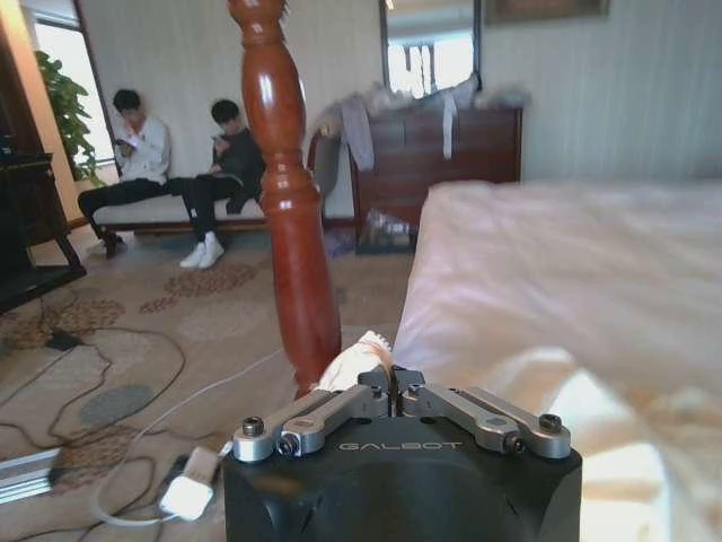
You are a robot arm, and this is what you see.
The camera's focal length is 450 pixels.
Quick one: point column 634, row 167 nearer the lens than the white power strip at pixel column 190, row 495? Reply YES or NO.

NO

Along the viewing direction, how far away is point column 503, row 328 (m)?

About 0.649m from the camera.

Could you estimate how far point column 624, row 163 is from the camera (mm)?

It's roughly 3322mm from the lens.

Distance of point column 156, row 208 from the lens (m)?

Estimated at 3.239m.

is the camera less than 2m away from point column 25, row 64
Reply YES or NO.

NO

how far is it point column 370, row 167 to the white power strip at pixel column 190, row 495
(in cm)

I'd say 242.5cm.

